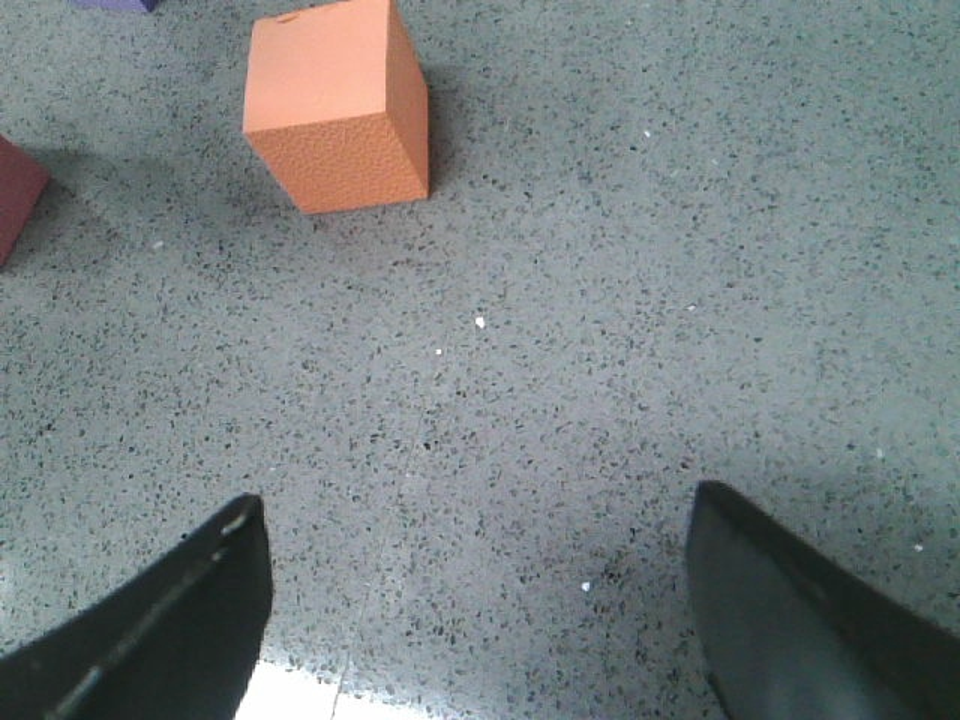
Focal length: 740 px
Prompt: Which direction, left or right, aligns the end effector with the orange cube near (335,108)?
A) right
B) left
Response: B) left

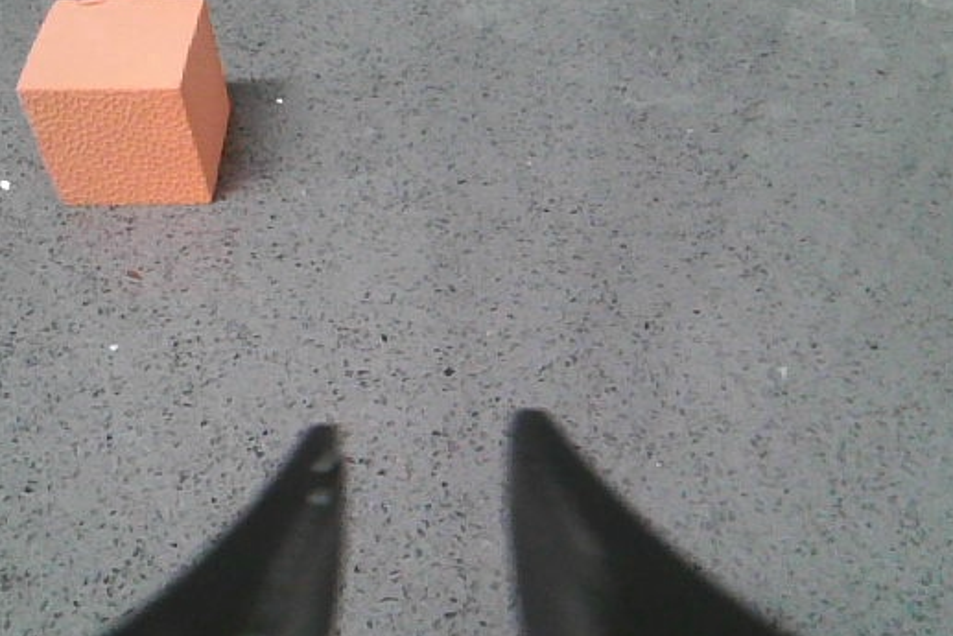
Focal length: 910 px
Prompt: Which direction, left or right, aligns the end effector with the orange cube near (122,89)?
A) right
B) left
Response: B) left

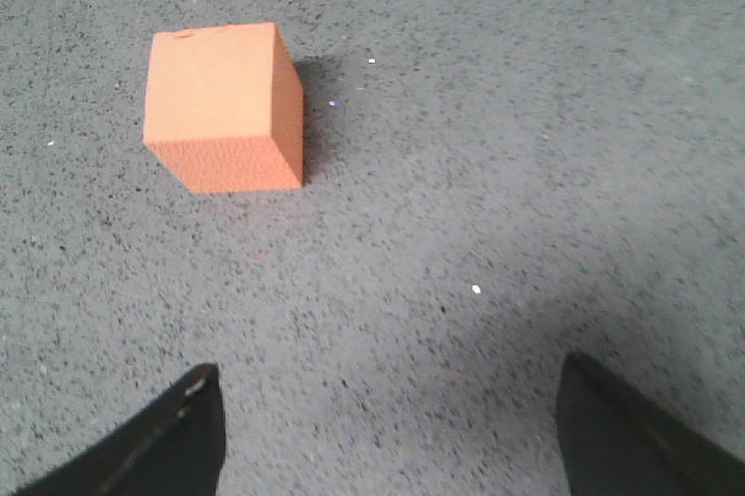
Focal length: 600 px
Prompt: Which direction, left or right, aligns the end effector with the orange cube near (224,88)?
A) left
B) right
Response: A) left

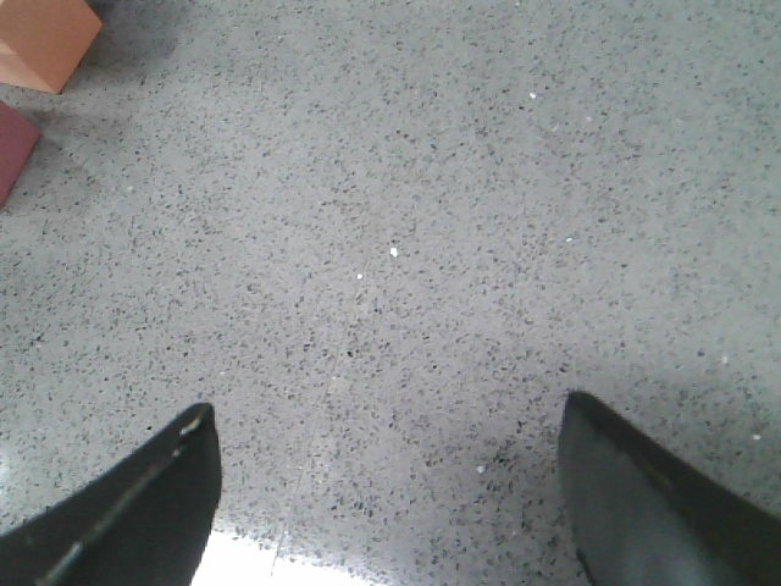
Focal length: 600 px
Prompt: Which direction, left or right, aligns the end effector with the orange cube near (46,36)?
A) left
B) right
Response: A) left

